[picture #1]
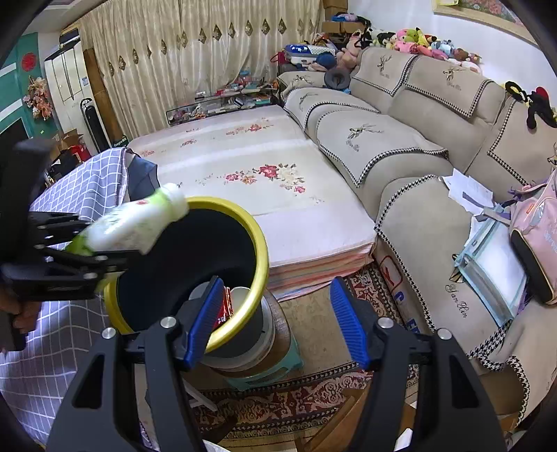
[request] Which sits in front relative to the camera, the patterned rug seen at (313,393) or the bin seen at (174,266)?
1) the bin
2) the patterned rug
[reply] 1)
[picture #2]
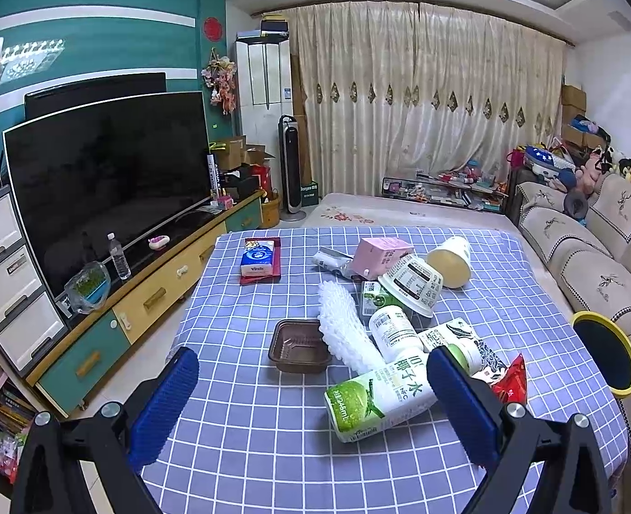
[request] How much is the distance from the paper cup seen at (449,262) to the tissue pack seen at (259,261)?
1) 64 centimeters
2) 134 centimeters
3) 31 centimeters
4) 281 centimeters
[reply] 3)
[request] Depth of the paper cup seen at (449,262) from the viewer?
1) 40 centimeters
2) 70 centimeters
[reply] 1)
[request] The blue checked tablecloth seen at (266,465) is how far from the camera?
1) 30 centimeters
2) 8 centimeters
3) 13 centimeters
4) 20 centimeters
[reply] 4)
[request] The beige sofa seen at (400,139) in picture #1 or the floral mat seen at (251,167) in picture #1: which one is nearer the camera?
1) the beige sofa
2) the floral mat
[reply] 1)
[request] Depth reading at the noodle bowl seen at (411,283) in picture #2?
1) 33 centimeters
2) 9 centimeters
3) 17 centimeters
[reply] 1)
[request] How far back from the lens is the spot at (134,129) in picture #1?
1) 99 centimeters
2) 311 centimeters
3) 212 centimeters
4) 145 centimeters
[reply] 3)
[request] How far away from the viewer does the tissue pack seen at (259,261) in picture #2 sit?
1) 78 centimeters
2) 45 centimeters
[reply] 2)
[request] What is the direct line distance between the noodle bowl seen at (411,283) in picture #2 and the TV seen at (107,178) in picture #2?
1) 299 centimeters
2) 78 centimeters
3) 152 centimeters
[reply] 3)
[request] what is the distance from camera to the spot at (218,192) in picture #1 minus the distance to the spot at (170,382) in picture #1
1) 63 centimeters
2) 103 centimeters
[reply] 2)
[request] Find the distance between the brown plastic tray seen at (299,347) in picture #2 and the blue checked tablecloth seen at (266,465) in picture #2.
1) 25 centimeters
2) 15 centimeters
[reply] 2)
